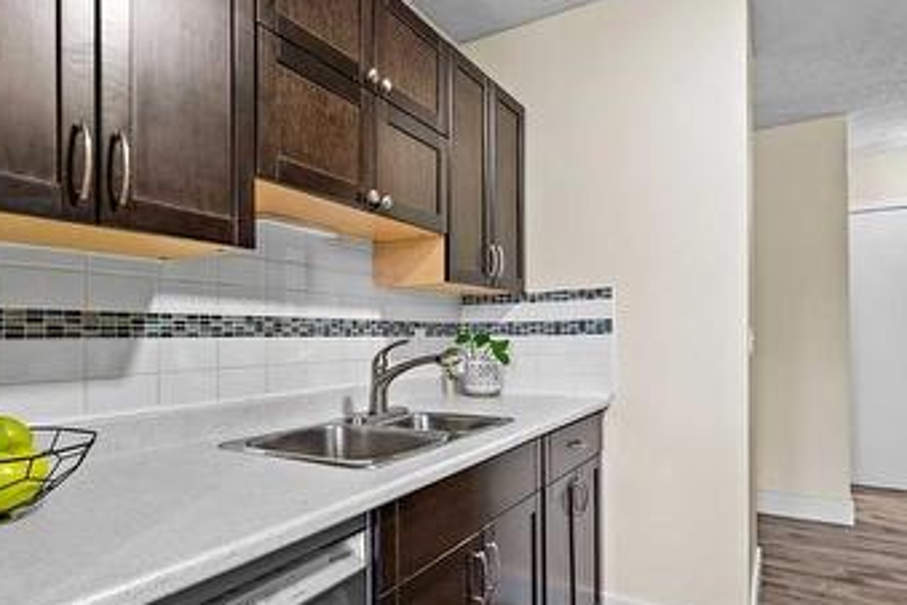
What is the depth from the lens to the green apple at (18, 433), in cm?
81.3
